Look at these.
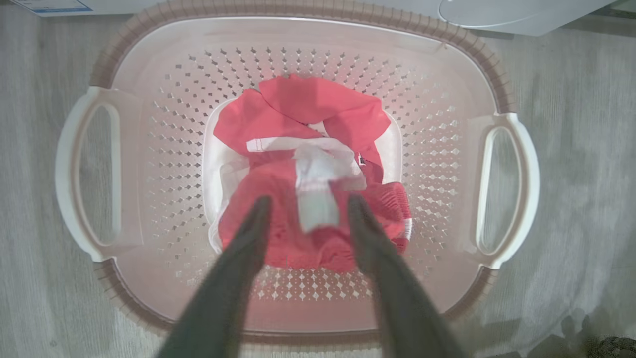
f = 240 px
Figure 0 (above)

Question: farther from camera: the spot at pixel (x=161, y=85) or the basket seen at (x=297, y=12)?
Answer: the spot at pixel (x=161, y=85)

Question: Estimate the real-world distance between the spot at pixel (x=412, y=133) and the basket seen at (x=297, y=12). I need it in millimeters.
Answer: about 149 mm

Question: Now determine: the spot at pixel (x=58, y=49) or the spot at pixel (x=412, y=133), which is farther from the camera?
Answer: the spot at pixel (x=58, y=49)

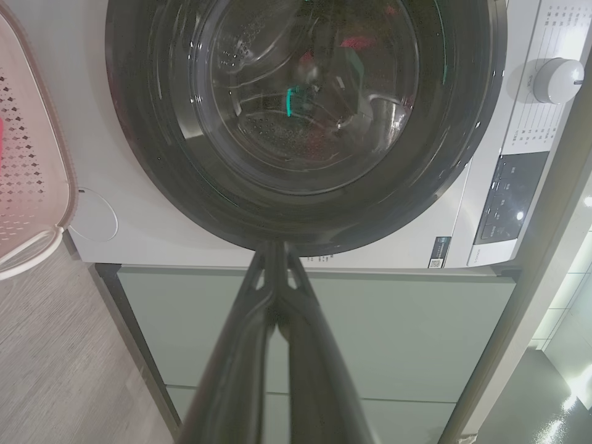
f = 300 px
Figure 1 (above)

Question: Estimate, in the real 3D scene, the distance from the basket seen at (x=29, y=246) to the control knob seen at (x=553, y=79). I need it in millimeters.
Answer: about 711 mm

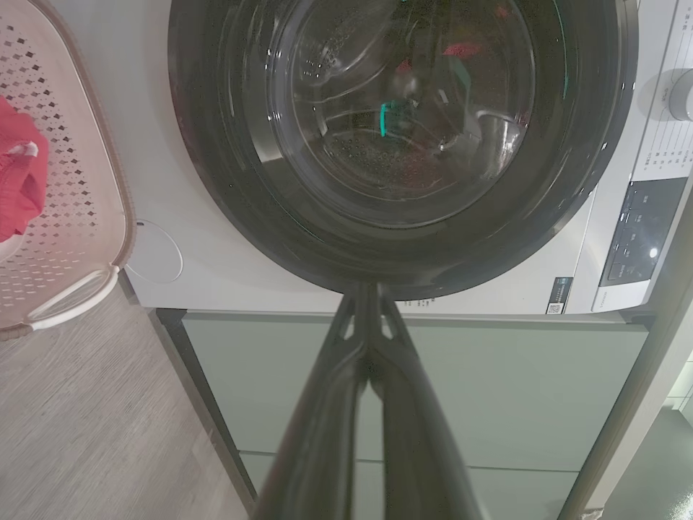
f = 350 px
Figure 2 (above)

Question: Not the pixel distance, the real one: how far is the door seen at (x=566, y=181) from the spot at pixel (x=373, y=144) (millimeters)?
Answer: about 247 mm

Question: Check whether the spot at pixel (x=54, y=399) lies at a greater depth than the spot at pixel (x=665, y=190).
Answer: yes

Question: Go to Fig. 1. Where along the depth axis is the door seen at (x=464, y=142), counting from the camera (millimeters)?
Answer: about 405 mm

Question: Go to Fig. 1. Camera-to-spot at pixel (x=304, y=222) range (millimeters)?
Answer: about 491 mm

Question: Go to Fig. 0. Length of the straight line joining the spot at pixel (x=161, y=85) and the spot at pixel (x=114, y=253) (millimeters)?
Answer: about 159 mm

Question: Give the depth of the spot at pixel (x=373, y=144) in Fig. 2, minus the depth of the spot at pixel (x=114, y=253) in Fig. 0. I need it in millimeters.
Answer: 291 mm

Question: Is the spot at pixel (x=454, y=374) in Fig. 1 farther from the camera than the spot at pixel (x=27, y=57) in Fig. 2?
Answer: yes

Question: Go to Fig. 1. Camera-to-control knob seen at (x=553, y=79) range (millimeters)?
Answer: about 396 mm

